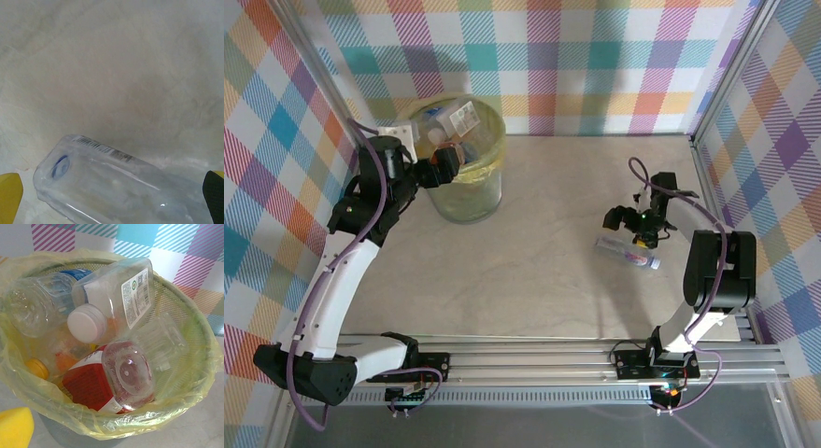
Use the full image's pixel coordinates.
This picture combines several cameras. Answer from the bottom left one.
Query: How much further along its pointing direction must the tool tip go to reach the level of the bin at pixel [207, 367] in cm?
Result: The approach-axis offset between the TCP and the bin at pixel [207, 367] is 12.0 cm.
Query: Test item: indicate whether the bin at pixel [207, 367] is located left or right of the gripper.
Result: Measured against the claw, the bin at pixel [207, 367] lies right.
